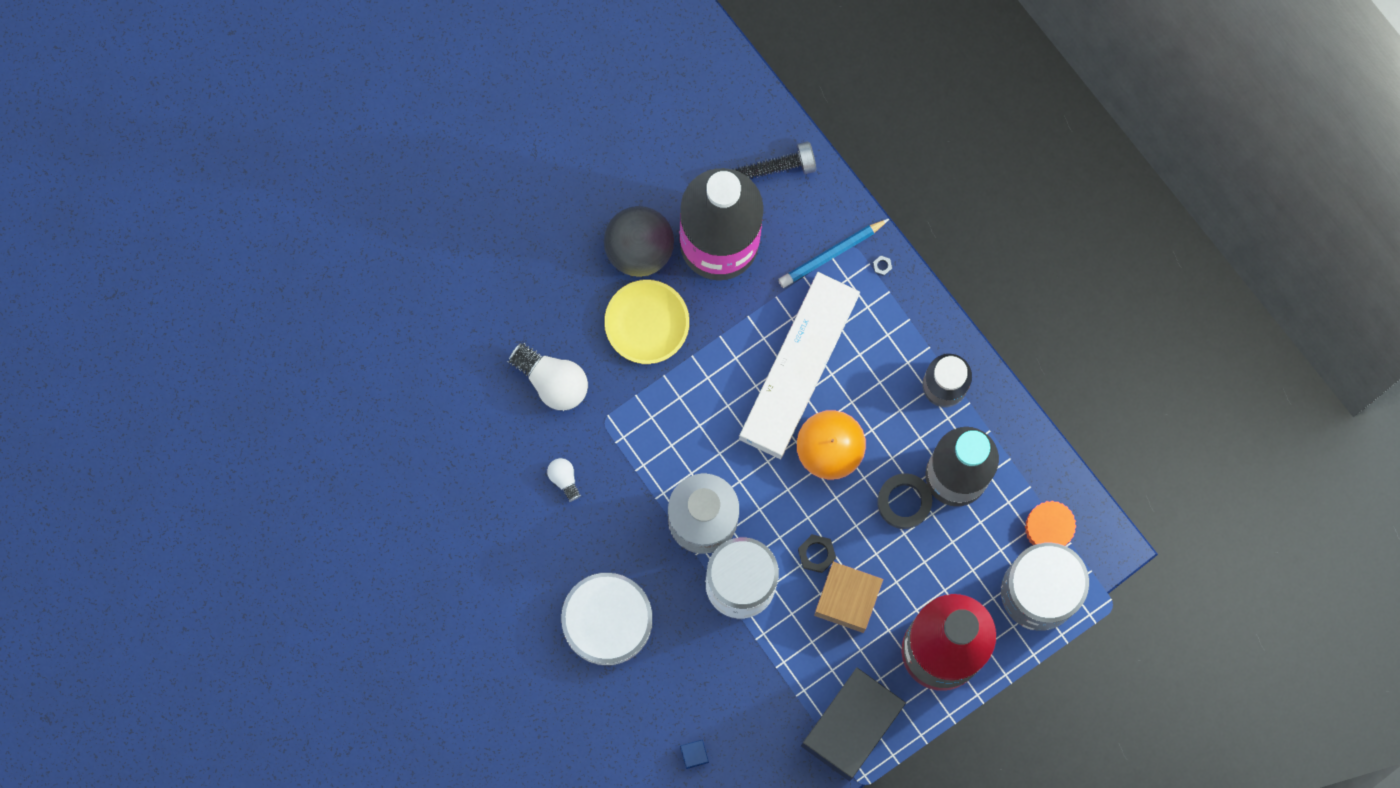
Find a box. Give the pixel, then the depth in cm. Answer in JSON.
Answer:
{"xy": [853, 724], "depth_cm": 434.8}

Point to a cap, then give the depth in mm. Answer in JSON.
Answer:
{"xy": [1050, 524], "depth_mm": 4415}

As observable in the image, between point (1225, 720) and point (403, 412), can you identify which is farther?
point (1225, 720)

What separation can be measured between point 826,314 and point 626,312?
0.192 meters

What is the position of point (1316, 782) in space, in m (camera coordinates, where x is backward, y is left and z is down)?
(-5.057, -0.665, 0.419)

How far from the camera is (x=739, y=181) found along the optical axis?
13.990 feet

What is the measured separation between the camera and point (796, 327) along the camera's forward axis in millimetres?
4425

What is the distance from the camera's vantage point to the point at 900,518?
4421 mm

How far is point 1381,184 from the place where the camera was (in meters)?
4.313

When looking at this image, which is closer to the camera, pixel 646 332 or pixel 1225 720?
pixel 646 332

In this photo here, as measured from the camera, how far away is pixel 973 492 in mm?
4325

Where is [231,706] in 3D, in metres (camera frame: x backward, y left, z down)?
(-4.414, 0.441, 0.294)

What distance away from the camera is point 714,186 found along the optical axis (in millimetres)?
4175

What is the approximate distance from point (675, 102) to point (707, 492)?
414 millimetres

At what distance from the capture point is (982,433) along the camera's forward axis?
4.303 m

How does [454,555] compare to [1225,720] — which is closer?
[454,555]

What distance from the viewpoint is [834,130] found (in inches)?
202.42

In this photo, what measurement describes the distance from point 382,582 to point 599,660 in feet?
0.727

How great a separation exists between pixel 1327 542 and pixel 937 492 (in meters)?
0.831
